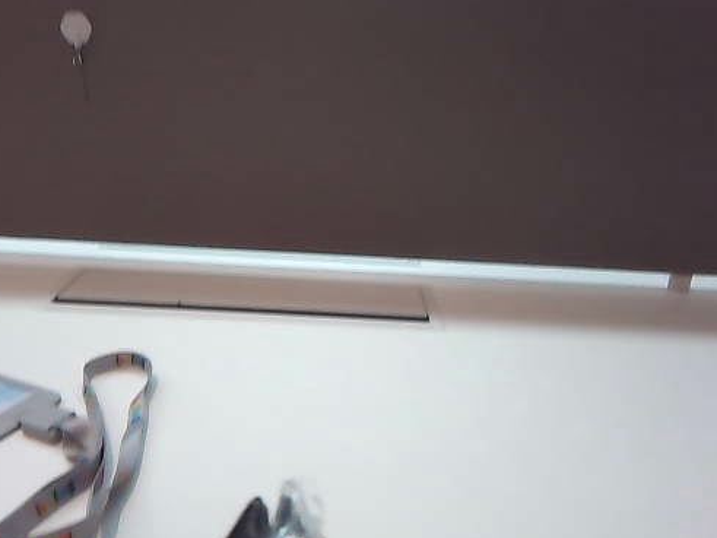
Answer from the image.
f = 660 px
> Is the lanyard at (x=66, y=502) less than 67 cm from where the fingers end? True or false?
True.
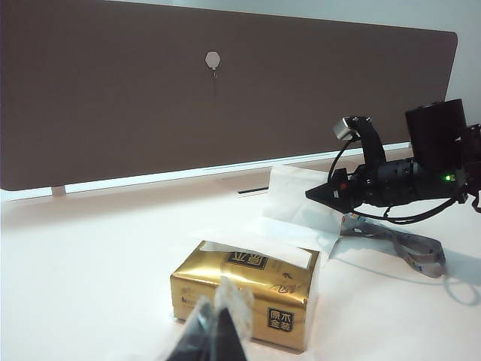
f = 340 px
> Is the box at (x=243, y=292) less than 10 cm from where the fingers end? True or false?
False.
